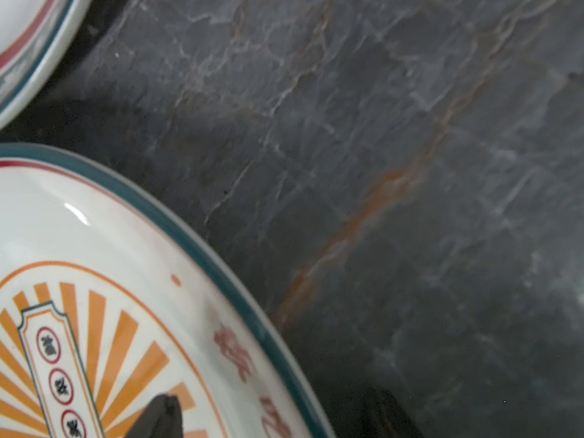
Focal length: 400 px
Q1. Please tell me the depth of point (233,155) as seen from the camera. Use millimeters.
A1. ~104 millimeters

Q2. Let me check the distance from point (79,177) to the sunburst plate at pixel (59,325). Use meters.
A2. ~0.060 meters

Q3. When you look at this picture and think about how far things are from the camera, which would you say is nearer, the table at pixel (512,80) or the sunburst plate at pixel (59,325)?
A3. The table

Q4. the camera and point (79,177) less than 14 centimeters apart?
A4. Yes

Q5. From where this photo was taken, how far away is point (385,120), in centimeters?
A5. ~8.8 centimeters

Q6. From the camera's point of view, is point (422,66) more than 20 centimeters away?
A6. No

